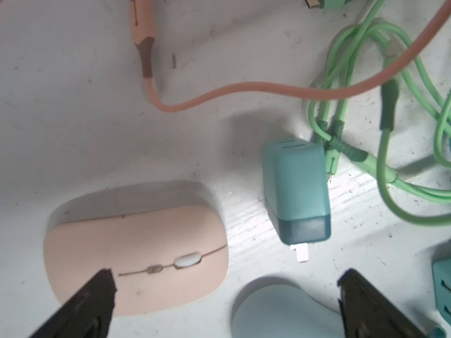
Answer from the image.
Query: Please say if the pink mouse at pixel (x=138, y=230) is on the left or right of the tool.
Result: left
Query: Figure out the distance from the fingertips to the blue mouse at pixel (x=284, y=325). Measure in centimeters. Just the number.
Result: 9
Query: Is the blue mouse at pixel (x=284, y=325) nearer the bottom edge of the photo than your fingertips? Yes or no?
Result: Yes
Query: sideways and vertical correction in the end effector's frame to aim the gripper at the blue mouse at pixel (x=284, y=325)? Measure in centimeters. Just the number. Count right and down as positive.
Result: (4, 8)
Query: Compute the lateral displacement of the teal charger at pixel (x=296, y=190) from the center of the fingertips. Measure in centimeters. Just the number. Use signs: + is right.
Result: 3
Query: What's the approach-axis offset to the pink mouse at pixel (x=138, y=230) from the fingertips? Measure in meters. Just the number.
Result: 0.04
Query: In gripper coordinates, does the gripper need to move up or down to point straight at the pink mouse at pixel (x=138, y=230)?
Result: down
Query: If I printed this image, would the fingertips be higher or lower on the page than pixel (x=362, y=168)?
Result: Lower
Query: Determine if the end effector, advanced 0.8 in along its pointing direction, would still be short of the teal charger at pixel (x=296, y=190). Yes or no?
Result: Yes
